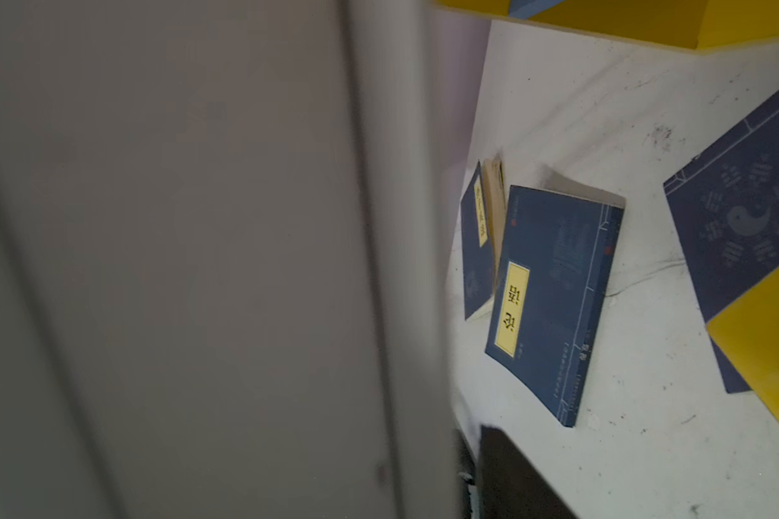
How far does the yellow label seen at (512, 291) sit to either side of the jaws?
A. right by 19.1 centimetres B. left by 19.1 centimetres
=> A
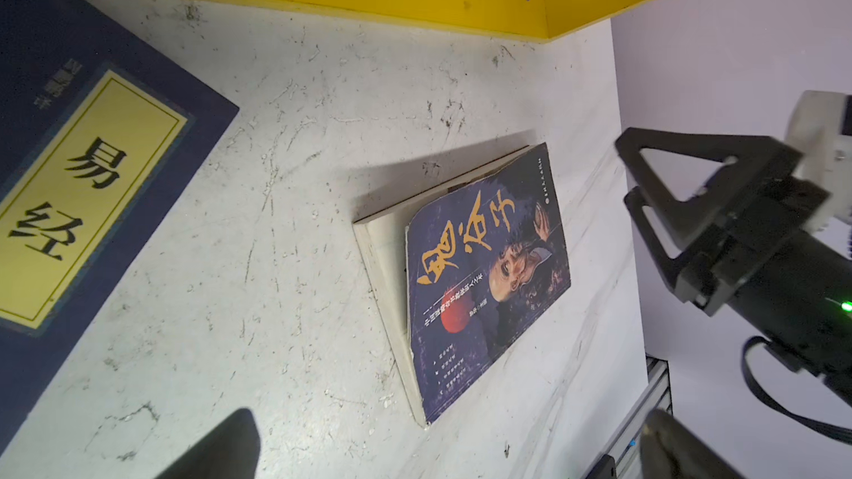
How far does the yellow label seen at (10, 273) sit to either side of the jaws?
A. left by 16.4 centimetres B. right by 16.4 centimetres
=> A
